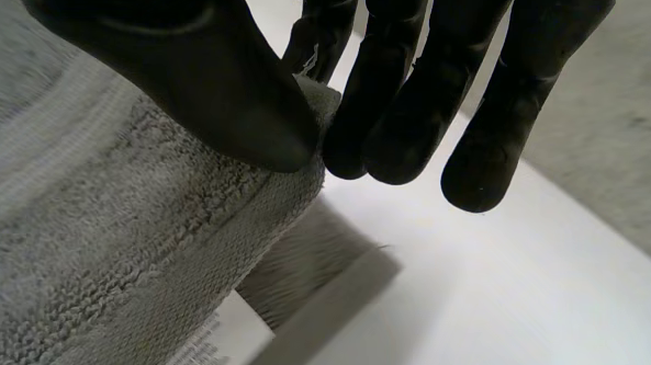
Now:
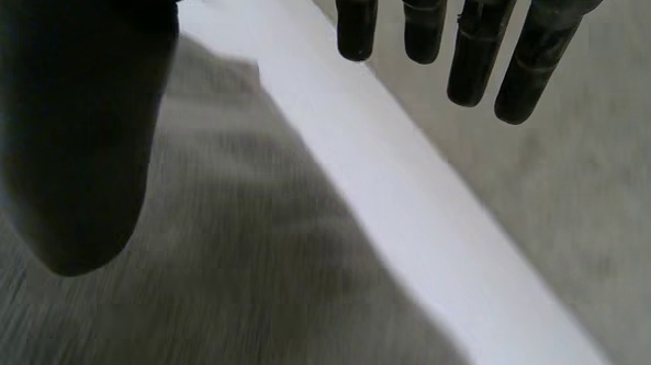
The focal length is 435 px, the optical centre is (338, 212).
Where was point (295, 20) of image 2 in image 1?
out of view
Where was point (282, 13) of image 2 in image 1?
out of view
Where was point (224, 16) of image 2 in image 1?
out of view
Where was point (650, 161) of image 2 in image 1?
out of view
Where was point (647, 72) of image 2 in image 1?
out of view
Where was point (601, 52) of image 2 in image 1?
out of view
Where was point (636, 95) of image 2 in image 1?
out of view
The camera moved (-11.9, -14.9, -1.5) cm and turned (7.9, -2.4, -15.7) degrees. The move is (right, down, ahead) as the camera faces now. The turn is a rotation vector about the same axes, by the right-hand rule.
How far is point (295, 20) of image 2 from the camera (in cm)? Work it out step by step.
Same point in image 1: out of view, so can't triangulate
Depth by eye: about 67.5 cm
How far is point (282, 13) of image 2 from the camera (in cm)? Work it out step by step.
Same point in image 1: out of view, so can't triangulate
Depth by eye: about 65.9 cm
